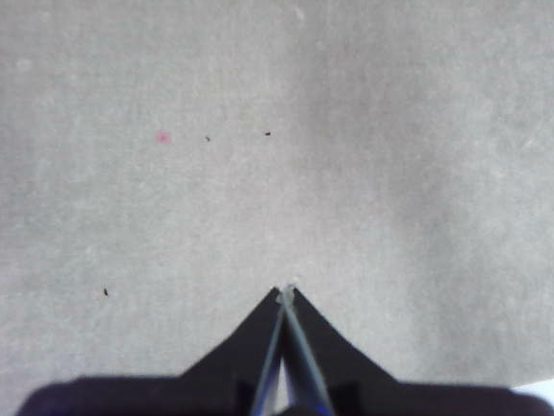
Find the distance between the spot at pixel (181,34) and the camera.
Approx. 38.7cm
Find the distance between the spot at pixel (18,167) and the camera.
Approx. 34.5cm
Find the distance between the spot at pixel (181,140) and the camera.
Approx. 37.1cm
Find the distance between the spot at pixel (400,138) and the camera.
Approx. 40.7cm
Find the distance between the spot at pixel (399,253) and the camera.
Approx. 38.8cm
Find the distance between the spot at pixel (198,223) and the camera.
Approx. 36.1cm
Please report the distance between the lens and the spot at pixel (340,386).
Approx. 6.9cm
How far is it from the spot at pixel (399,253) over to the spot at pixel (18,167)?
Approx. 32.3cm
